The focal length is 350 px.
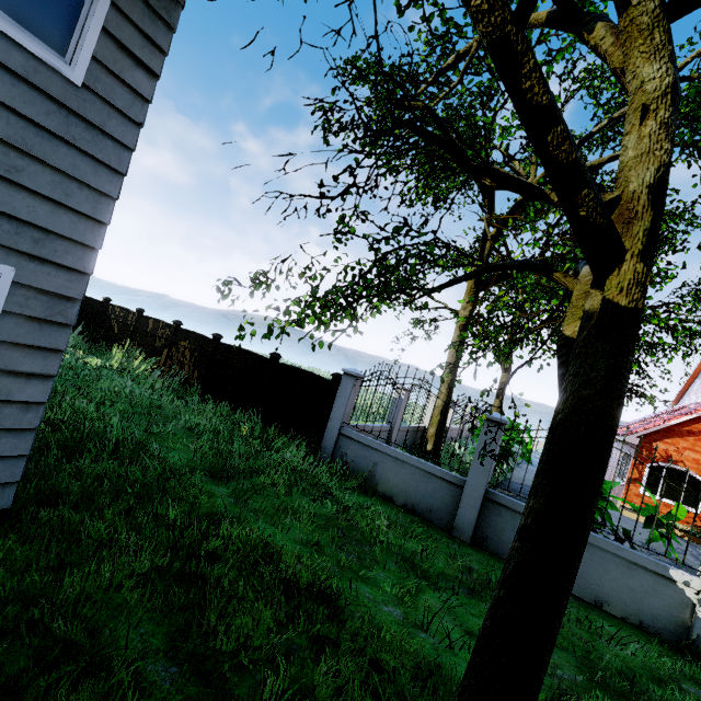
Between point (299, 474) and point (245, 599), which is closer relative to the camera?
point (245, 599)

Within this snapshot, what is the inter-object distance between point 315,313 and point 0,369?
105 inches

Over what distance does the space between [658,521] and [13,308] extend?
28.8ft

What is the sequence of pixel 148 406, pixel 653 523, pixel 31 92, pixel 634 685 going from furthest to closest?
pixel 148 406
pixel 653 523
pixel 634 685
pixel 31 92

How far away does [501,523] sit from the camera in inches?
246

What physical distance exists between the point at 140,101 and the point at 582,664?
24.1 ft

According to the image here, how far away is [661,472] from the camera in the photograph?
15.4 metres

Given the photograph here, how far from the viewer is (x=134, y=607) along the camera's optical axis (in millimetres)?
2820

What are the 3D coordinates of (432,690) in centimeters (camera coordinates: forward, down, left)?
(290, 282, -68)

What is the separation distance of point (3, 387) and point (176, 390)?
757 cm

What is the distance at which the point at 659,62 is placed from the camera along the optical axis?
177cm

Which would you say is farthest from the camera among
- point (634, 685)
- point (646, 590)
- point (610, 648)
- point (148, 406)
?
point (148, 406)

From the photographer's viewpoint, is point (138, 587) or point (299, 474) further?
point (299, 474)

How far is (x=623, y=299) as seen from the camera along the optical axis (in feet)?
5.29

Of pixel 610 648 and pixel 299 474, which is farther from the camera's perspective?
pixel 299 474

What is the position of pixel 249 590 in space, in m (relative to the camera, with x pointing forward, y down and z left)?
(3.18, 2.18, 0.92)

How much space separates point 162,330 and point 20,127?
1079cm

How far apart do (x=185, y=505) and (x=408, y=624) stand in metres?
2.94

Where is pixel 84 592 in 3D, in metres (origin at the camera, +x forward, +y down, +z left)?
(2.55, 1.76, 1.94)

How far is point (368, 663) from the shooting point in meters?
2.98

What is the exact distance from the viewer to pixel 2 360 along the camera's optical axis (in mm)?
2926

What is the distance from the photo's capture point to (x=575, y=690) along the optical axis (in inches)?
129

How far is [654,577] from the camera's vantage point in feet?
16.9
